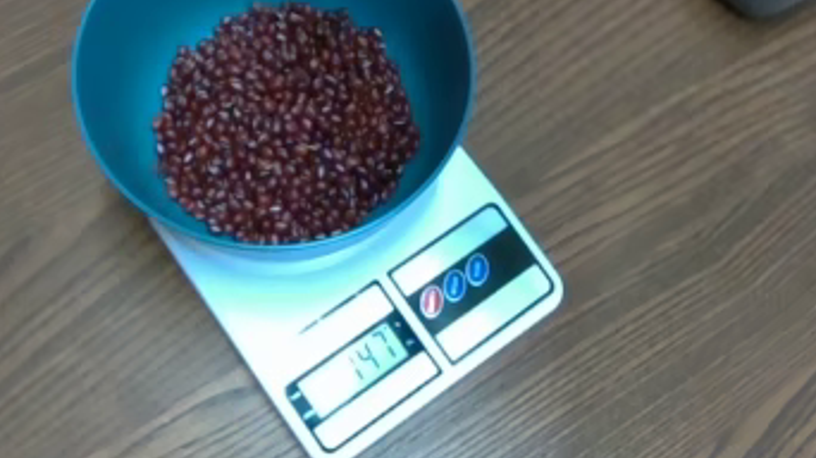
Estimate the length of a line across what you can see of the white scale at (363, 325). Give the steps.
Physical size ≈ 14.9 cm
Edges: (242, 352), (489, 186)
Size in the image = √((489 - 242)² + (352 - 186)²) = 298 px
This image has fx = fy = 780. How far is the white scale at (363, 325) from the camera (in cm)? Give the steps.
Distance = focal length × physical size / size in the image = 780 × 14.9 / 298 = 39.0 cm
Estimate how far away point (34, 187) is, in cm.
40.8
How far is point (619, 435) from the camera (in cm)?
38.7
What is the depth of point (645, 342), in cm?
40.3
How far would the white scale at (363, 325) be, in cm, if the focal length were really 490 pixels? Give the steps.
Distance = focal length × physical size / size in the image = 490 × 14.9 / 298 = 24.5 cm
